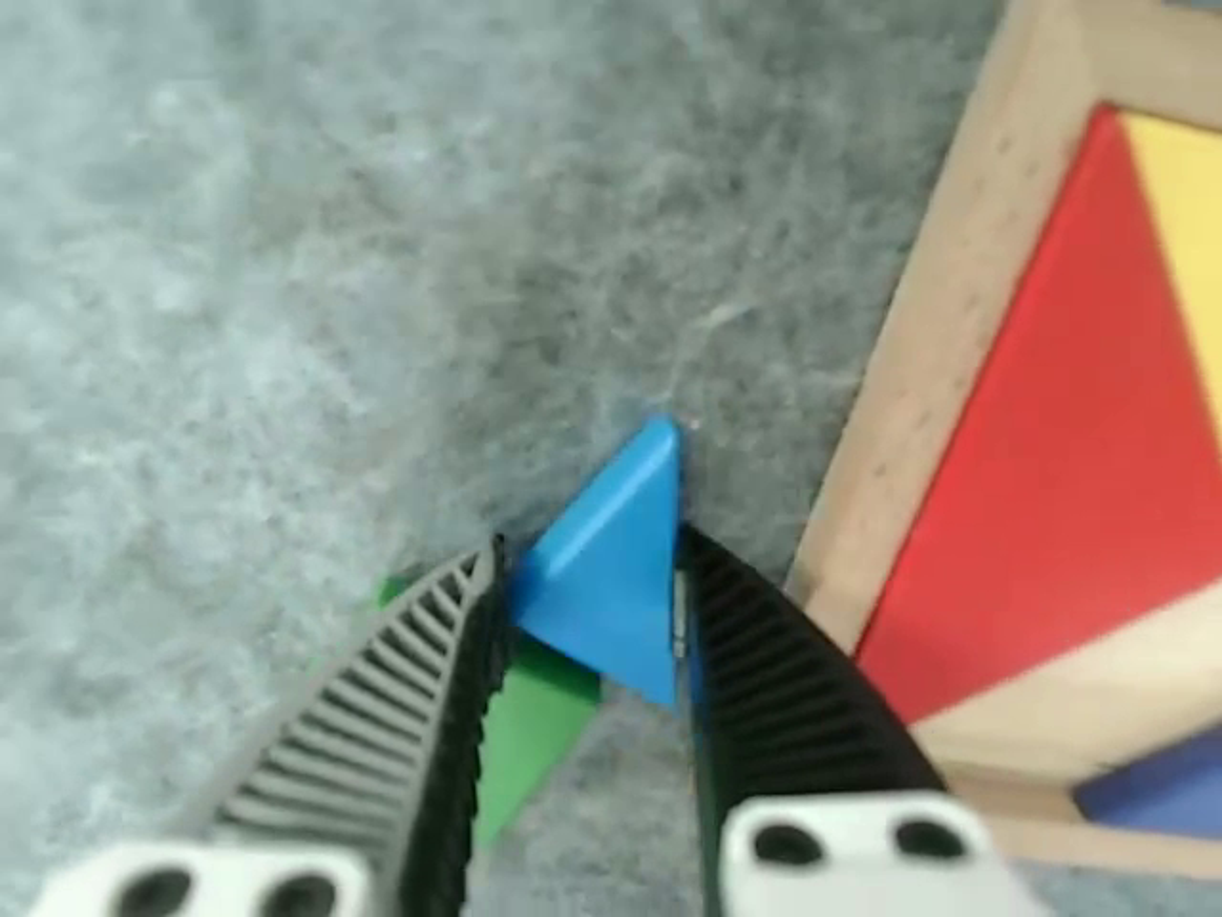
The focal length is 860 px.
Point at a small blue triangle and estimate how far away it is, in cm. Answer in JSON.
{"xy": [592, 587], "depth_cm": 10.6}
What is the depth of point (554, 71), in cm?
8.1
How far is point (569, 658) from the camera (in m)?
0.12
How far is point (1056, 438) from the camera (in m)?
0.10
